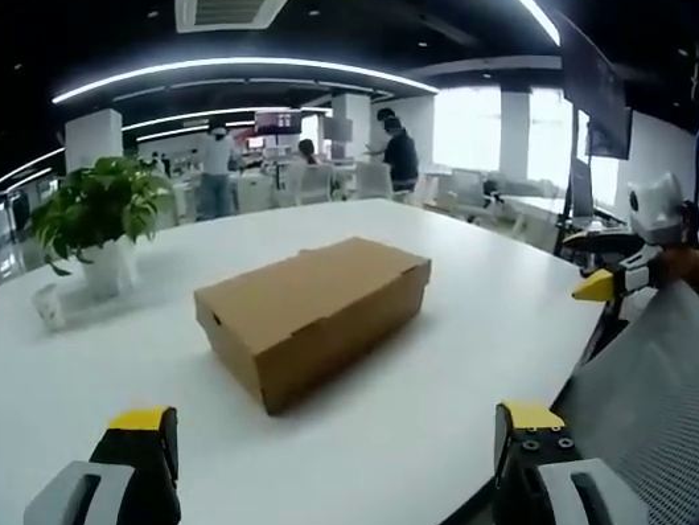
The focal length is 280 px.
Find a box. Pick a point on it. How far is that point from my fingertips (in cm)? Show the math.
Where the fingertips would meet: at (327, 396), depth ≈ 12.4 cm
Box: at (290, 322), depth ≈ 26.6 cm
Forward = object depth - fingertip depth = 26.6 - 12.4 = 14.2 cm
Right of the fingertips ≈ -3.8 cm
Down from the fingertips ≈ -1.8 cm
Total distance = √(forward² + right² + down²) = √(14.2² + (-3.8)² + (-1.8)²) = 14.8 cm
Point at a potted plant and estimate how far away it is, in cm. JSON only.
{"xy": [105, 205], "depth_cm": 39.6}
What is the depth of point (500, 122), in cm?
388.5
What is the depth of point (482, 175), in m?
3.492
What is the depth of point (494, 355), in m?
0.339
